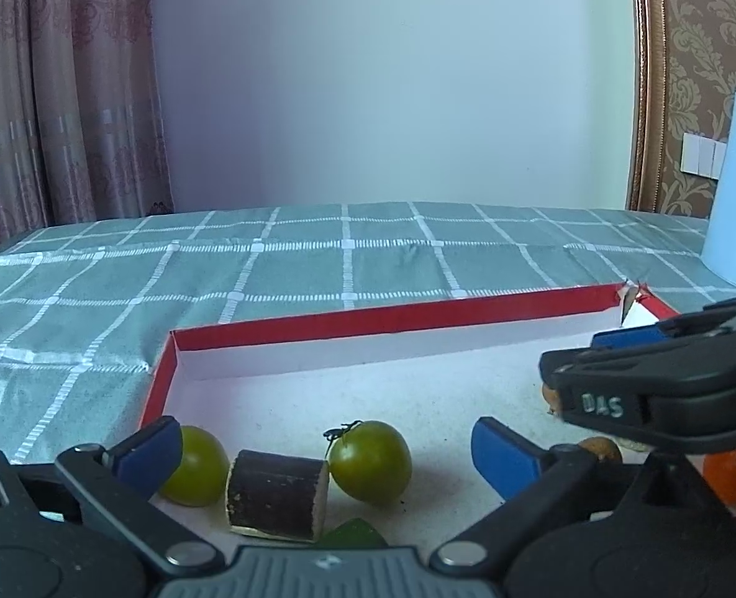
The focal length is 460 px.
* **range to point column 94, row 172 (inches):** 40
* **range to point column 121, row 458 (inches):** 4
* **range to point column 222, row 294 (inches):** 14
